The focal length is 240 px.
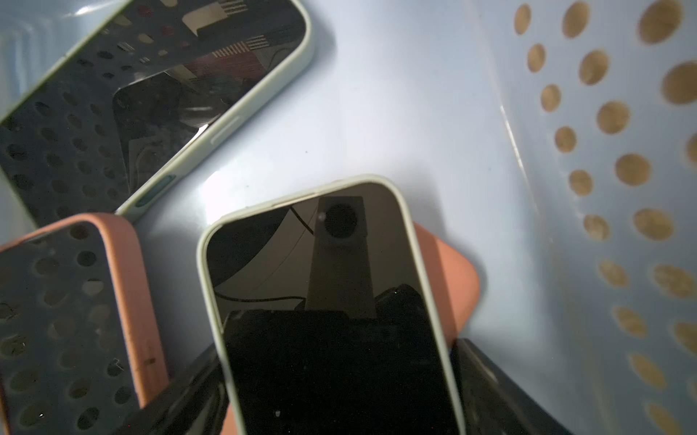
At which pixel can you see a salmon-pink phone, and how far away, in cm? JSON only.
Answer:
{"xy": [452, 286], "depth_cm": 9.7}

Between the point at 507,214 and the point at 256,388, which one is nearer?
the point at 256,388

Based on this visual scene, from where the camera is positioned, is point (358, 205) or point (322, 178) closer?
point (358, 205)

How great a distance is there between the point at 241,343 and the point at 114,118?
110 millimetres

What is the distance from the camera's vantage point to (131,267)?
0.092m

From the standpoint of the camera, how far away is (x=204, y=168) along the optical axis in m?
0.111

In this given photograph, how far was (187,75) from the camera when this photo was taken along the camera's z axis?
0.355 ft

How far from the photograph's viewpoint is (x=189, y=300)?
0.358 ft

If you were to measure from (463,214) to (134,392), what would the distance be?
146mm

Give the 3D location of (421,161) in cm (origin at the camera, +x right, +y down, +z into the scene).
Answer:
(3.3, -2.2, 10.6)

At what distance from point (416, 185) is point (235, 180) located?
80 mm

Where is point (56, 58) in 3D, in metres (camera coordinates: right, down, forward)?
(-0.139, -0.071, 0.117)

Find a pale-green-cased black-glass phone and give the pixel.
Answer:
(331,301)

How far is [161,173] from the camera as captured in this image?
4.15 inches

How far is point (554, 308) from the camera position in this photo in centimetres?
10.2

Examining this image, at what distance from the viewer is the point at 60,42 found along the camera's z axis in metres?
0.119

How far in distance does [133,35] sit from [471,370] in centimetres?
18.6

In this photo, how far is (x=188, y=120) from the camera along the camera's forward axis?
10.7 centimetres
